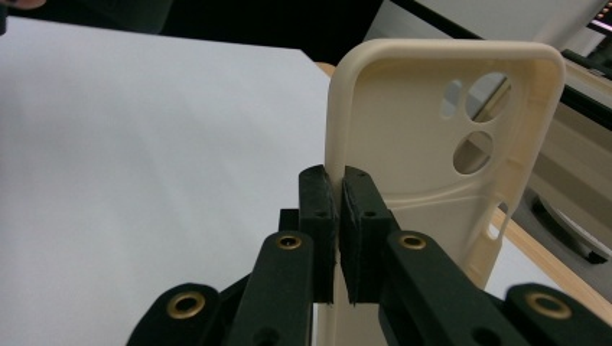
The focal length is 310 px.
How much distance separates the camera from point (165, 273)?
0.675 ft

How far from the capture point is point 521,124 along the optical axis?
142mm

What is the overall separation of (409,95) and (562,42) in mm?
1670

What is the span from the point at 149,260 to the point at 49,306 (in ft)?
0.178

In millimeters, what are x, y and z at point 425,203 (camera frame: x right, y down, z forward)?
(57, 15, 149)

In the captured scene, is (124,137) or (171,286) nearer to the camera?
(171,286)

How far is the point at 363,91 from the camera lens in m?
0.110

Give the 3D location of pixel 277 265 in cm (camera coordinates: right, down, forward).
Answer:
(-0.5, 1.9, 6.2)

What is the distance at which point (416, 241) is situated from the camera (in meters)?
0.071

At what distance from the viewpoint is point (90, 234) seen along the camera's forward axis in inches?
8.13

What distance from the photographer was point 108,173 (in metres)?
0.248

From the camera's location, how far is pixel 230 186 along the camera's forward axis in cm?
28.3

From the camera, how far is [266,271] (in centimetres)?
6.1

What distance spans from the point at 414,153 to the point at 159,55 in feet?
1.299

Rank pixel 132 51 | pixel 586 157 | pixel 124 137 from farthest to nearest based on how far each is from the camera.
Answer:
pixel 586 157, pixel 132 51, pixel 124 137

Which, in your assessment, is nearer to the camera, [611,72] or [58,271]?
[58,271]

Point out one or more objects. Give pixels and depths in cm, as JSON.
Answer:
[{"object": "case", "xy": [433, 144], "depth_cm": 13.7}]

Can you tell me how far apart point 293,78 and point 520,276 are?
402mm
